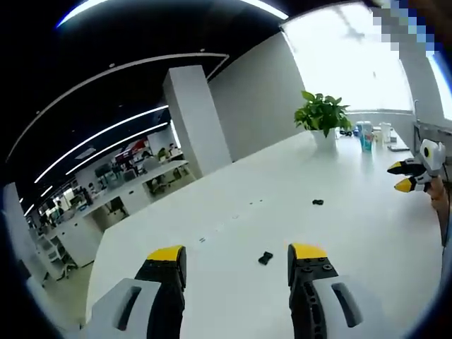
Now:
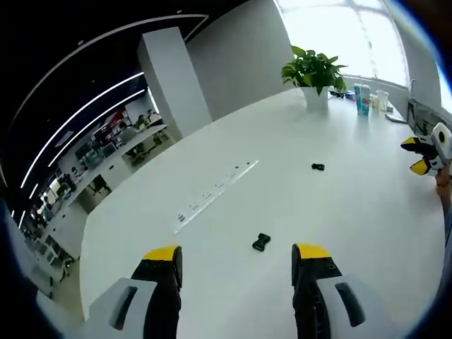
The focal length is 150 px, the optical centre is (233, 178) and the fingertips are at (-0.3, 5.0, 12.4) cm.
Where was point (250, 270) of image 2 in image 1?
[254, 279]
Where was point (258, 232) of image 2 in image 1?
[264, 251]
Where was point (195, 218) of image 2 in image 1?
[209, 241]
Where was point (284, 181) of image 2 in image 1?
[288, 214]
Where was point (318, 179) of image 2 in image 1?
[319, 212]
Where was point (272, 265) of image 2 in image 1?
[273, 275]
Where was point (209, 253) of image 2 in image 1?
[219, 266]
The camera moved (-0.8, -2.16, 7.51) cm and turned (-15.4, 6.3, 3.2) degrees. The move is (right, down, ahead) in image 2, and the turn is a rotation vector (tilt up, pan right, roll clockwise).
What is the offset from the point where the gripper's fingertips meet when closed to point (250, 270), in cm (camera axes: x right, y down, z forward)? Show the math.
Match in image 1: (254, 279)
Lens distortion: too large to triangulate
Depth ≈ 19.5 cm
Right of the camera ≈ 2.5 cm
Down from the camera ≈ 13.9 cm
Offset = (right, down, depth) − fingertips = (2.5, 13.9, 19.5) − (-0.3, 5.0, 12.4) = (2.8, 8.9, 7.1) cm
If I closed now, would that point be between the fingertips? no
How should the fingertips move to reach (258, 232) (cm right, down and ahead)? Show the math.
Match in image 1: (264, 251)
Lens distortion: too large to triangulate
Depth ≈ 24.4 cm
Right of the camera ≈ 4.4 cm
Down from the camera ≈ 9.5 cm
Offset = (right, down, depth) − fingertips = (4.4, 9.5, 24.4) − (-0.3, 5.0, 12.4) = (4.7, 4.5, 12.0) cm
If I closed now, would that point be between the fingertips? no
